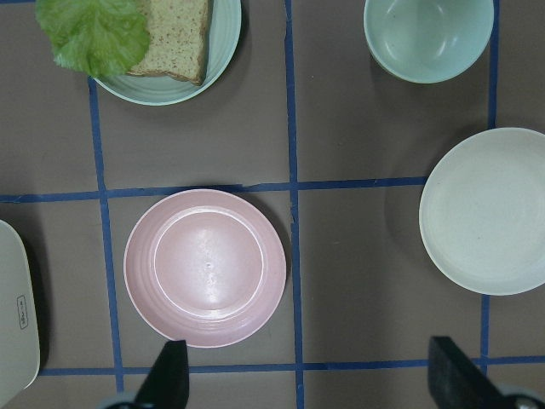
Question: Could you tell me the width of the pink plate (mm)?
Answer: 206

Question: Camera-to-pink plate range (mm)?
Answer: 510

